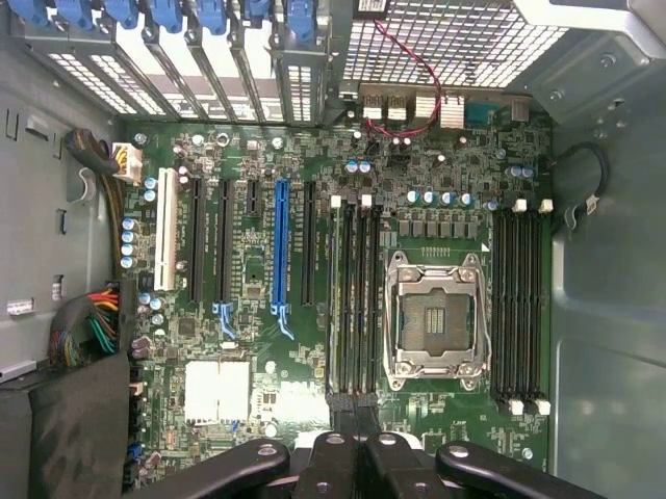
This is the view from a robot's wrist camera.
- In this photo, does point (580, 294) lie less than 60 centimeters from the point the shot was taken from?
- yes
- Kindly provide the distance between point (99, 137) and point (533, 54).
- about 27.9 centimeters
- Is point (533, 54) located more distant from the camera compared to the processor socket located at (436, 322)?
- no
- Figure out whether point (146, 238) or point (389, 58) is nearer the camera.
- point (389, 58)
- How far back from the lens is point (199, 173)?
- about 30.2 centimeters
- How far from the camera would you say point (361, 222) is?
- about 30.4 centimeters
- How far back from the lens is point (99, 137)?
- about 27.6 centimeters
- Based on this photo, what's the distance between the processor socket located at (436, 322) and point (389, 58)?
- about 18.4 centimeters
